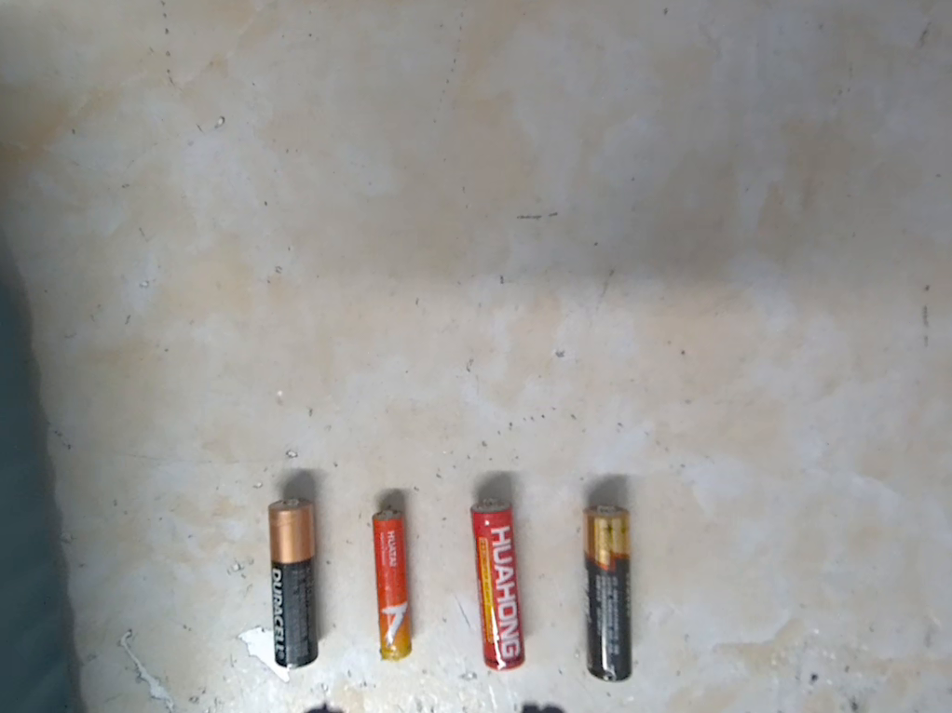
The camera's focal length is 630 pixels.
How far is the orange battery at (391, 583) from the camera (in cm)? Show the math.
Actual size ~ 4.5 cm
Edge pixels: (388, 509), (395, 660)
Size in pixels = sqrt((395 - 388)**2 + (660 - 509)**2) = 151 px
Depth = focal length * actual size / size in pixels = 630 * 4.5 / 151 = 18.8 cm
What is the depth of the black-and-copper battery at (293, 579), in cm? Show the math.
Actual size ~ 5.0 cm
Edge pixels: (291, 498), (296, 666)
Size in pixels = sqrt((296 - 291)**2 + (666 - 498)**2) = 168 px
Depth = focal length * actual size / size in pixels = 630 * 5.0 / 168 = 18.8 cm
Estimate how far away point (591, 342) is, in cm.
19.9
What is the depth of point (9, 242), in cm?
20.4
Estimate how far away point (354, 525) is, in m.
0.206
